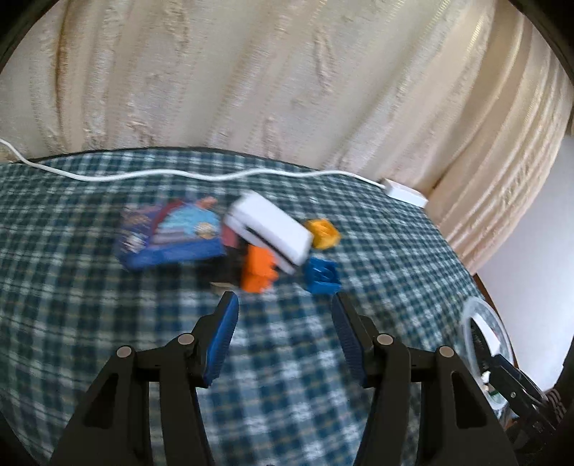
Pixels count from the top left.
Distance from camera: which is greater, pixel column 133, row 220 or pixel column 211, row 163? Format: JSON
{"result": "pixel column 211, row 163"}
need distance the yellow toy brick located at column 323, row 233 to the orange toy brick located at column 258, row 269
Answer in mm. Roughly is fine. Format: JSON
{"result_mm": 113}
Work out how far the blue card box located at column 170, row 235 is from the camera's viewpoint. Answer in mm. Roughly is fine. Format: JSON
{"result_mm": 170}
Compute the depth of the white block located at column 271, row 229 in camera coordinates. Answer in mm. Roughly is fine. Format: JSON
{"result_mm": 217}
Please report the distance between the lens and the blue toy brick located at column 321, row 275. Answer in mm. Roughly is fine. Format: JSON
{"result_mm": 223}
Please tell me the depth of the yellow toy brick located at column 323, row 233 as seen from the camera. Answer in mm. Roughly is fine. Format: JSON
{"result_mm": 270}
